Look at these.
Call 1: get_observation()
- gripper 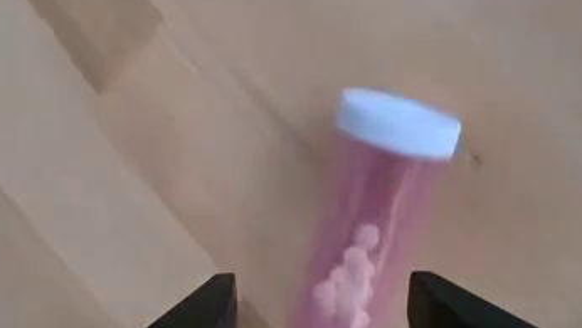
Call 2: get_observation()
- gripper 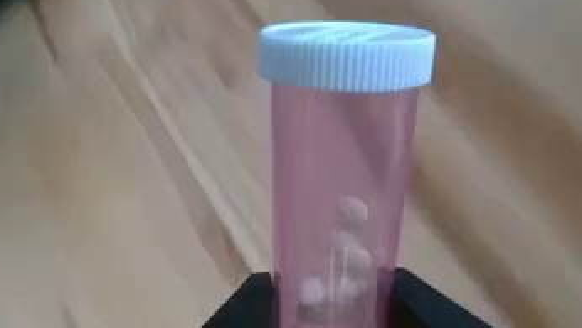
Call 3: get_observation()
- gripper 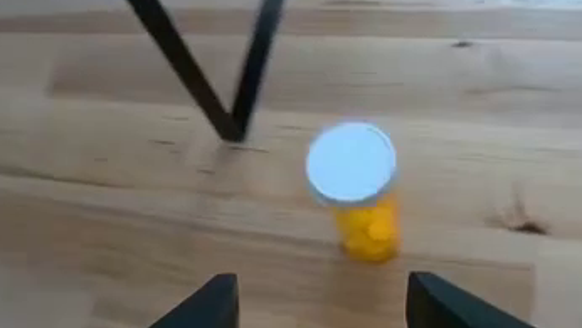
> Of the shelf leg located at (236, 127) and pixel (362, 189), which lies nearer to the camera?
Pixel (362, 189).
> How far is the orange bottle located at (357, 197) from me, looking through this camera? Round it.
Approx. 15 centimetres.
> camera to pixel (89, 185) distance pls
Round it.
Approx. 26 centimetres.
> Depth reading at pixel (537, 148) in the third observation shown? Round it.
Approx. 22 centimetres.
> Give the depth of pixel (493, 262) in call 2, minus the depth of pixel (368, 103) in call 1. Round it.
13 centimetres.
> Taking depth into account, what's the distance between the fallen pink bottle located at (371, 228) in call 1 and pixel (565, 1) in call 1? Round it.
Approx. 7 centimetres.
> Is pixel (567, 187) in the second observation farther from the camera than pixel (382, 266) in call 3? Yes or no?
Yes.
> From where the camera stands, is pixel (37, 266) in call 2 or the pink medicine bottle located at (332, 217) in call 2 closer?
The pink medicine bottle located at (332, 217) in call 2.
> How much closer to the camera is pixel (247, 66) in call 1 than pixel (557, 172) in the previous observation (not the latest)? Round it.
12 centimetres.
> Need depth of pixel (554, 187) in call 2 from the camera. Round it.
Approx. 26 centimetres.
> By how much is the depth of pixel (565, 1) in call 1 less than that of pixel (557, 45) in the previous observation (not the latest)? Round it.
17 centimetres.
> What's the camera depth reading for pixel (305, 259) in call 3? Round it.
Approx. 22 centimetres.
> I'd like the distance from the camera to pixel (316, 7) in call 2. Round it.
Approx. 34 centimetres.
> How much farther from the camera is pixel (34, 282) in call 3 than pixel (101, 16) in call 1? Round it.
9 centimetres.
